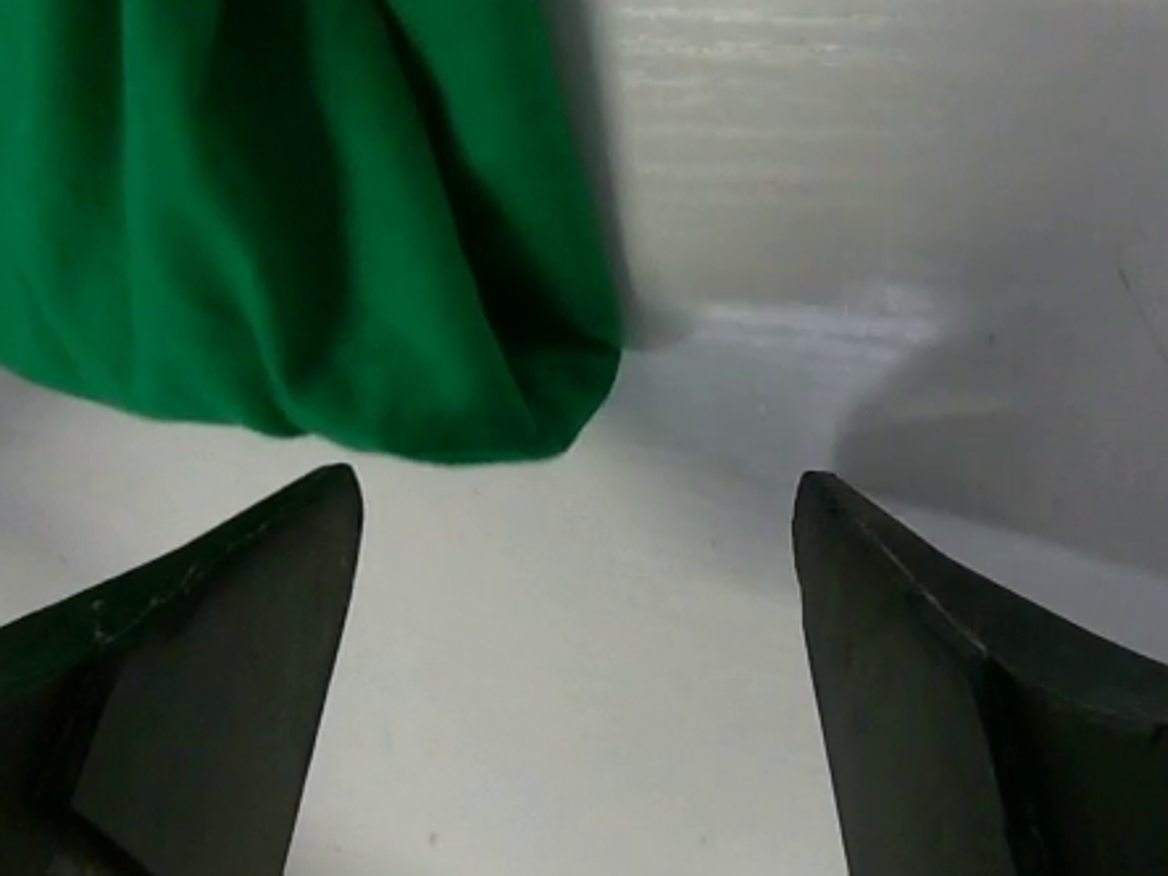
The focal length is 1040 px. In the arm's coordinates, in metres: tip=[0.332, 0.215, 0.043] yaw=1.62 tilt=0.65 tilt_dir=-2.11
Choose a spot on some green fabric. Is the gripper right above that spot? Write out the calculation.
Green fabric: pixel (143, 80)
Where the gripper would land: (653, 419)
Offset right in the image: about -0.054 m
Offset up in the image: about 0.056 m
Image right, in the arm's axes = (cos(yaw), sin(yaw)) = (cos(1.62), sin(1.62)) = (-0.049, 0.999)
Image up, in the arm's axes = (-sin(yaw), cos(yaw)) = (-0.999, -0.049)
Move = offset right * image right + offset up * image up = -0.054 * (-0.049, 0.999) + 0.056 * (-0.999, -0.049) = (-0.053, -0.057) m
Goal = tip + move = (0.332, 0.215) + (-0.053, -0.057) = (0.279, 0.158) m
Length of the move = sqrt((-0.053)^2 + (-0.057)^2) = 0.078 m
Lined up (within 0.02 m)? 0.078 >= 0.02, so no
